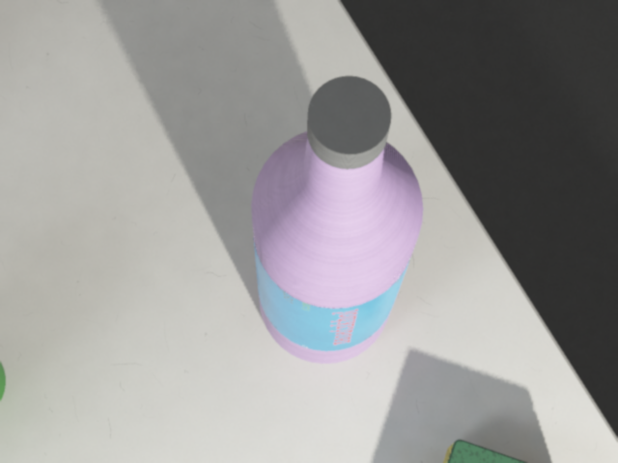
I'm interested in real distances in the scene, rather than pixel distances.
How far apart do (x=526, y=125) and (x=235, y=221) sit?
3.489ft

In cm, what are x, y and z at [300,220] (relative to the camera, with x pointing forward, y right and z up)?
(54.1, -0.3, 0.5)

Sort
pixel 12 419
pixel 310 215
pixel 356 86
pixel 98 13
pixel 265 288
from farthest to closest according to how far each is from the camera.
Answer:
pixel 98 13 → pixel 12 419 → pixel 265 288 → pixel 310 215 → pixel 356 86

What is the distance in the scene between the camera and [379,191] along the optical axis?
20.87 inches

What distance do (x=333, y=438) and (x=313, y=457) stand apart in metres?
0.016

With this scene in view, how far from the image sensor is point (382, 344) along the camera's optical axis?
751 millimetres

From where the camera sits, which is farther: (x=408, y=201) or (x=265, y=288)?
(x=265, y=288)

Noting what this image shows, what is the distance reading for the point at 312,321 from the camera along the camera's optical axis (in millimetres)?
638

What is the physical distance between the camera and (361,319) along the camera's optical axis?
642 mm

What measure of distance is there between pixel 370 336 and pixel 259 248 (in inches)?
5.60

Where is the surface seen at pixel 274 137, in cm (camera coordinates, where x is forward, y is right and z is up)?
(78.3, -2.0, 5.6)

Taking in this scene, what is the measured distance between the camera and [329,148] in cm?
46.4

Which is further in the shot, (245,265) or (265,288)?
(245,265)

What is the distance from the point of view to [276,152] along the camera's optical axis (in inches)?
22.76

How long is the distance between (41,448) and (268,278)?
204 millimetres

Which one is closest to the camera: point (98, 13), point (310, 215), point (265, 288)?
point (310, 215)

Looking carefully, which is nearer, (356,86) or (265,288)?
(356,86)

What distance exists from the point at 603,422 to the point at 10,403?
0.335 meters

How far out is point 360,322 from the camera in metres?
0.649

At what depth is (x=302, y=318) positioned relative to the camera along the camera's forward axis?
2.096ft

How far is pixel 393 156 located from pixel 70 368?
274mm

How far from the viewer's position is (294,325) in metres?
0.665

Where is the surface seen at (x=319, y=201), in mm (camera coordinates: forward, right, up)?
(525, 4, 12)
